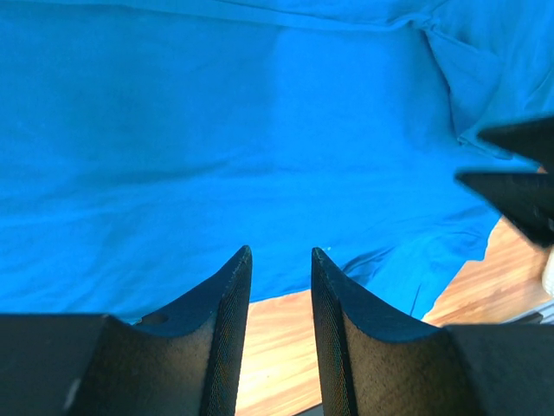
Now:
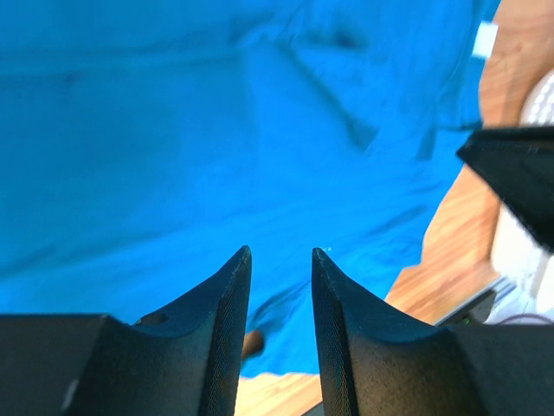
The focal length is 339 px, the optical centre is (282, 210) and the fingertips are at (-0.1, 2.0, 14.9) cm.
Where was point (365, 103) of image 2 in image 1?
[469, 96]
